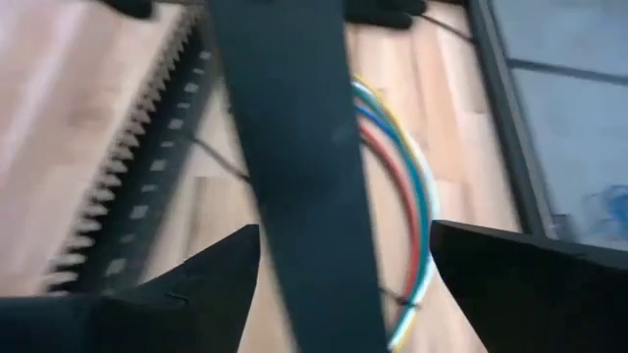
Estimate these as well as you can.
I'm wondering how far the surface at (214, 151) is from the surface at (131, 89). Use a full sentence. The distance separating the surface at (131, 89) and the surface at (214, 151) is roughly 11.8 centimeters.
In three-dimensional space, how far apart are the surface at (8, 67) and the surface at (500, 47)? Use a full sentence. The distance separating the surface at (8, 67) and the surface at (500, 47) is roughly 61.6 centimeters.
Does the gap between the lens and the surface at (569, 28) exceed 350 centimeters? no
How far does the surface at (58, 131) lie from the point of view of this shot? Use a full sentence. The depth of the surface at (58, 131) is 31.2 centimeters.
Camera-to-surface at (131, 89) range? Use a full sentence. From the viewpoint of this photo, the surface at (131, 89) is 34.4 centimeters away.
